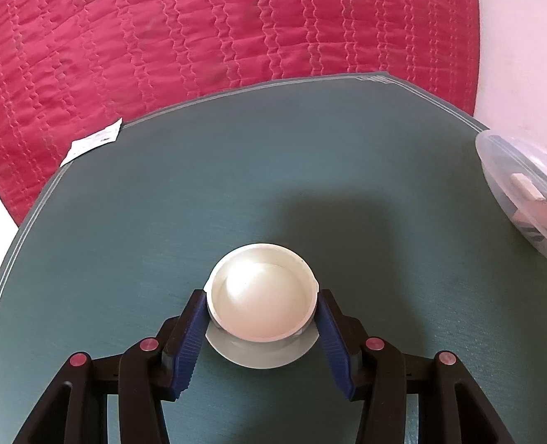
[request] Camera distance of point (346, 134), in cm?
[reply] 28.8 centimetres.
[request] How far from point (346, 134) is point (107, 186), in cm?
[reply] 30.9 centimetres.
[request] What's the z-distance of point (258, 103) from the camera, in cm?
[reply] 40.2 centimetres.
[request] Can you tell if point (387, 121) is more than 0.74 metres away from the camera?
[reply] No.
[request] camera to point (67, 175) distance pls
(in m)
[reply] 0.343 metres.
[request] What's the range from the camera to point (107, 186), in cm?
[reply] 28.0 centimetres.
